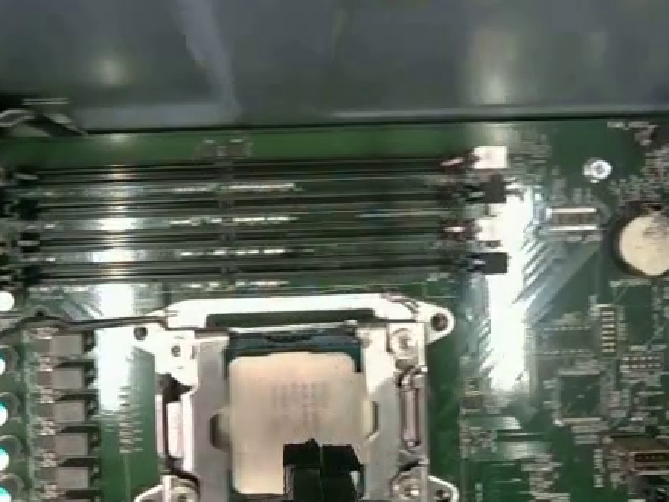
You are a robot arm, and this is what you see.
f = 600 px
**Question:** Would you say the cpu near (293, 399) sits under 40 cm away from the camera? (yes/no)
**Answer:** Yes

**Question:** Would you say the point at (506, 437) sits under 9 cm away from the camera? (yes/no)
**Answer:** No

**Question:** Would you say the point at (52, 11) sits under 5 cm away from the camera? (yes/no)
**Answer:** No

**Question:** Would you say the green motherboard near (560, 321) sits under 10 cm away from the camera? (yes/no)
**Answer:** No

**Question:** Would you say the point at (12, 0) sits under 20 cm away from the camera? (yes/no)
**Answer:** Yes

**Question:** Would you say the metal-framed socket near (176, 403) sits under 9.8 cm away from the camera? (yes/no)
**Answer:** No

